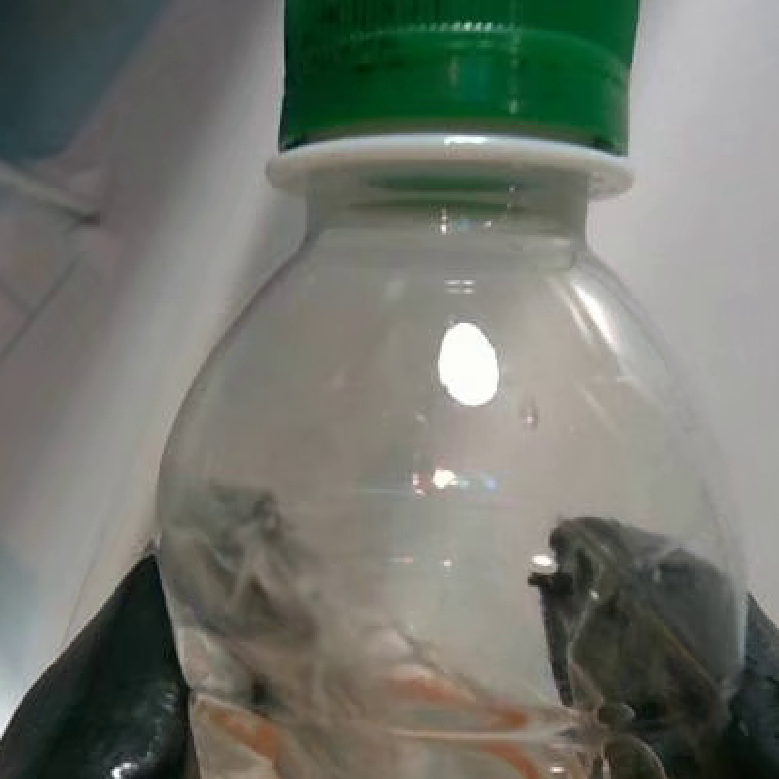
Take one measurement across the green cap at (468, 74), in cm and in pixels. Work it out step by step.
Actual size: about 2.7 cm
Edges: (285, 71), (626, 77)
Size in pixels = sqrt((626 - 285)^2 + (77 - 71)^2) = 341 px
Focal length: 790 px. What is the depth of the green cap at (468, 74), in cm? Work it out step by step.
Distance from the camera = focal length * actual size / size in pixels = 790 * 2.7 / 341 = 6.3 cm
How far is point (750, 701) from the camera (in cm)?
6.5
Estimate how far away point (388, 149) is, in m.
0.059
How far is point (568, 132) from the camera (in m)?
0.059
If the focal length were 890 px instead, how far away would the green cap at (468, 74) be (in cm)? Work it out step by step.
Distance from the camera = focal length * actual size / size in pixels = 890 * 2.7 / 341 = 7.0 cm
